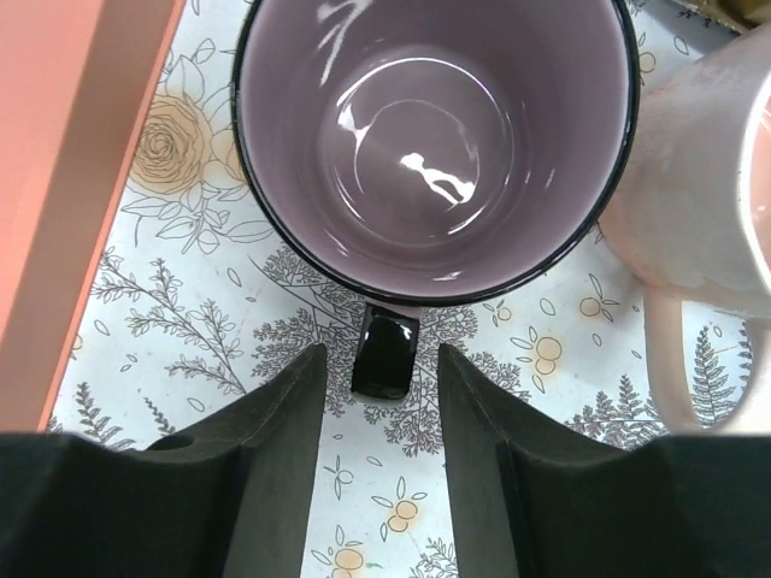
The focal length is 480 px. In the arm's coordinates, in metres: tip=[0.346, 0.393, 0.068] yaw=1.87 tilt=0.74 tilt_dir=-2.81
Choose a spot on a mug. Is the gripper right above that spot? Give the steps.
Mug: pixel (687, 219)
Going straight down, the gripper lands at: (381, 355)
Offset right in the picture ≈ 0.081 m
Offset up in the picture ≈ 0.042 m
Picture right, in the arm's axes = (cos(yaw), sin(yaw)) = (cos(1.87), sin(1.87)) = (-0.295, 0.956)
Picture up, in the arm's axes = (-sin(yaw), cos(yaw)) = (-0.956, -0.295)
Move = offset right · picture right + offset up · picture up = 0.081 · (-0.295, 0.956) + 0.042 · (-0.956, -0.295) = (-0.064, 0.065) m
Target = tip + move = (0.346, 0.393) + (-0.064, 0.065) = (0.282, 0.458) m
Distance to move = √((-0.064)² + 0.065²) = 0.091 m
Lined up (within 0.02 m)? 0.091 ≥ 0.02, so no
